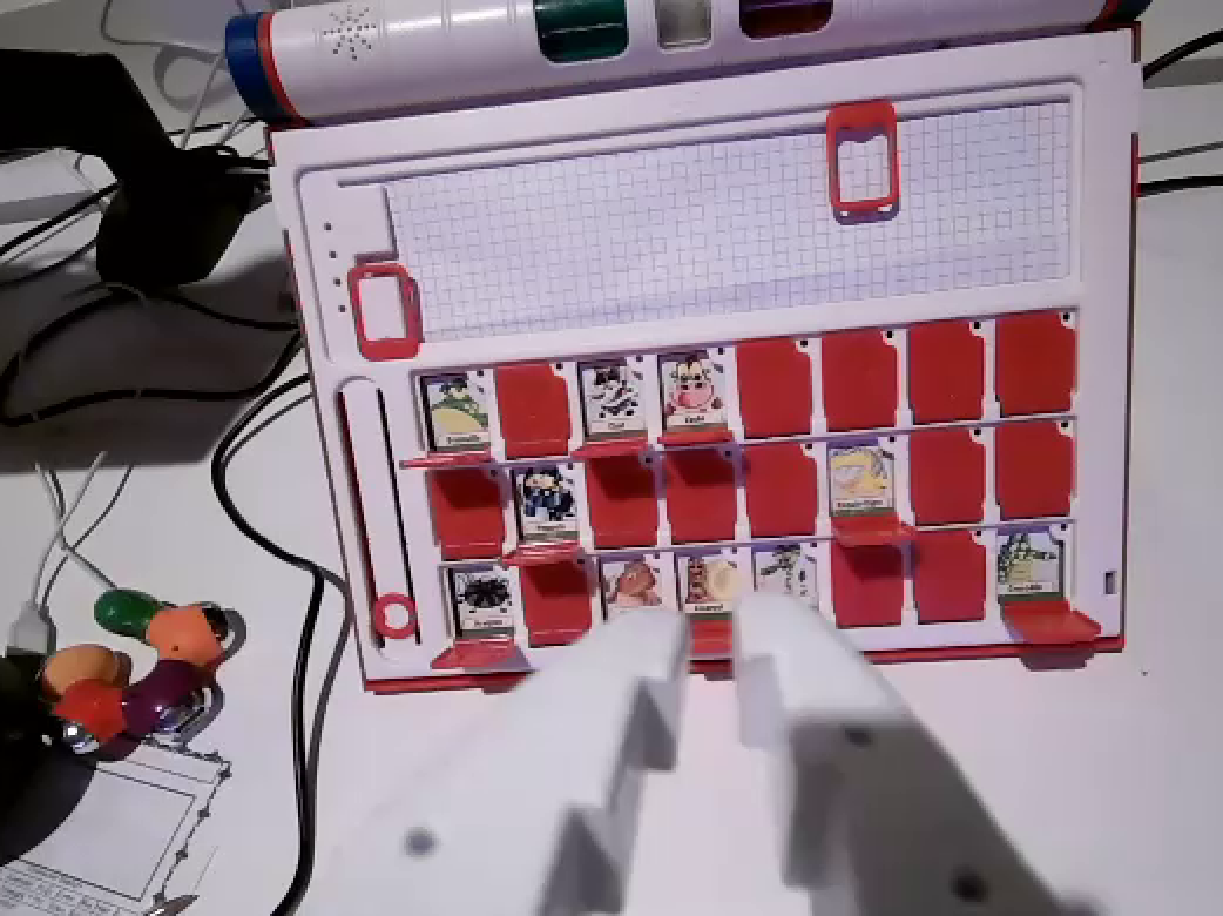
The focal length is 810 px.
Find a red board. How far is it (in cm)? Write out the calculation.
Location: (771, 365)
Edges: (774, 339), (774, 435)
Apparent size = 435 - 339 = 96 px
True size ≈ 3.6 cm
Depth = focal length · true size / apparent size = 810 · 3.6 / 96 = 30.4 cm
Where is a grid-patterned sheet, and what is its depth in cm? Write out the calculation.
Location: (719, 224)
Edges: (404, 260), (1067, 188)
Apparent size = √((1067 - 404)² + (260 - 188)²) = 667 px
True size ≈ 24.0 cm
Depth = focal length · true size / apparent size = 810 · 24.0 / 667 = 29.1 cm
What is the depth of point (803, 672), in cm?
8.7
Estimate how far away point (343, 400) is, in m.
0.318
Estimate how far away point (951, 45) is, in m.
0.281
